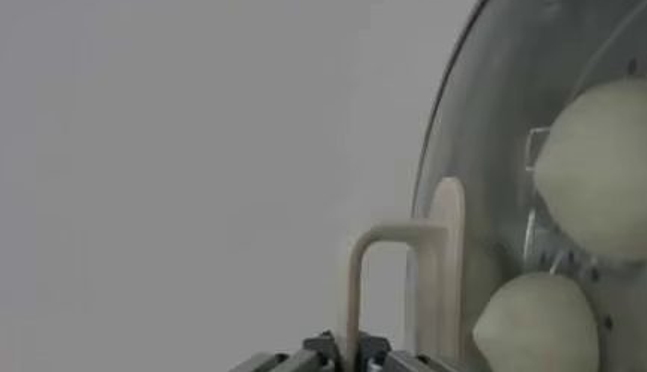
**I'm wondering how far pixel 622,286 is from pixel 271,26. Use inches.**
15.6 in

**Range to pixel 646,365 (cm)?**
20.9 cm

